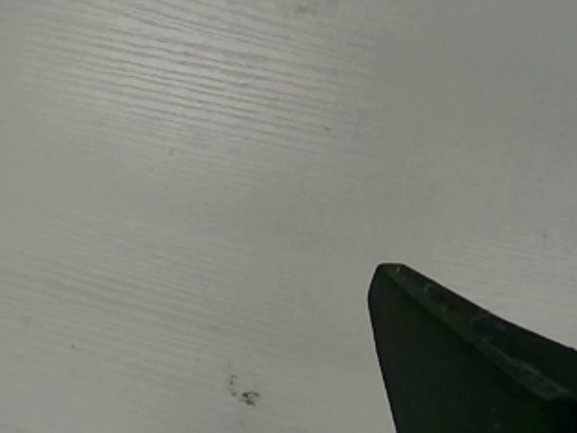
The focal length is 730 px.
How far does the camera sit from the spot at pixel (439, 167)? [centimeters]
Measured from the camera, the spot at pixel (439, 167) is 34.9 centimeters away.
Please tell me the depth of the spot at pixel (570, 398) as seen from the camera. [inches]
Looking through the camera, the spot at pixel (570, 398) is about 3.3 inches away.
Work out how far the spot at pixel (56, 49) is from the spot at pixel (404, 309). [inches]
The distance from the spot at pixel (56, 49) to the spot at pixel (404, 309) is 10.2 inches.
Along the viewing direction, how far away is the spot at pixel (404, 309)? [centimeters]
The spot at pixel (404, 309) has a depth from the camera of 13.3 centimeters.
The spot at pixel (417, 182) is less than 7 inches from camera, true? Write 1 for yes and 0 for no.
0
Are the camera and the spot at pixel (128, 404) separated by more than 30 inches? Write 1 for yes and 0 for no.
0
